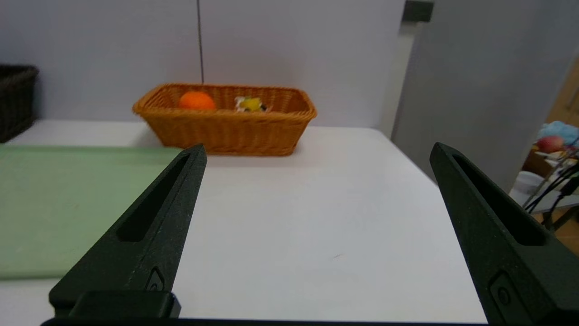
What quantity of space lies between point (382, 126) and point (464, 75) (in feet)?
1.17

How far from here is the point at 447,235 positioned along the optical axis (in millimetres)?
352

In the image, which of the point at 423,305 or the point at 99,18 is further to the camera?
the point at 99,18

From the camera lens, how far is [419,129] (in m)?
0.92

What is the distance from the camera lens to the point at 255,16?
55.7 cm

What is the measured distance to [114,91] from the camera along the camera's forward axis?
0.60m

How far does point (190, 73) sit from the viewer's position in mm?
595

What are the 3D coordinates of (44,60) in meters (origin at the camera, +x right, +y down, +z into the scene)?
(-0.476, -0.200, 0.559)

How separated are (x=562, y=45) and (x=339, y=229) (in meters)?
0.95

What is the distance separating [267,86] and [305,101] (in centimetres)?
11.7

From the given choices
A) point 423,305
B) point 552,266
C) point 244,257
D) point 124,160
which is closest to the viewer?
point 552,266

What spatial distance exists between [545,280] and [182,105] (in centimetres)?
53.9

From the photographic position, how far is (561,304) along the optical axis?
0.200 feet

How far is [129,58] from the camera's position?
571mm

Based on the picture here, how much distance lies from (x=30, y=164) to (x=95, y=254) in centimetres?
49.5

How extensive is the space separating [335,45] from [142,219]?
0.59 meters

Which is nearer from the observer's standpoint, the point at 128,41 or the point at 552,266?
the point at 552,266

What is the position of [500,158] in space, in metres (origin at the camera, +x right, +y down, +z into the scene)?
(0.711, -0.021, 0.993)

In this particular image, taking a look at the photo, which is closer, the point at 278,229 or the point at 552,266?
the point at 552,266

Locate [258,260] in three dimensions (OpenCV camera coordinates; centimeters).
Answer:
(-3.3, 9.7, 29.8)

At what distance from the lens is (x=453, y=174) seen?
10.0 centimetres

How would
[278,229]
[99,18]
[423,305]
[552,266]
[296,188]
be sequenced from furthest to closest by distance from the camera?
1. [99,18]
2. [296,188]
3. [278,229]
4. [423,305]
5. [552,266]

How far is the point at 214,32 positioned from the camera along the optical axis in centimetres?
56.4
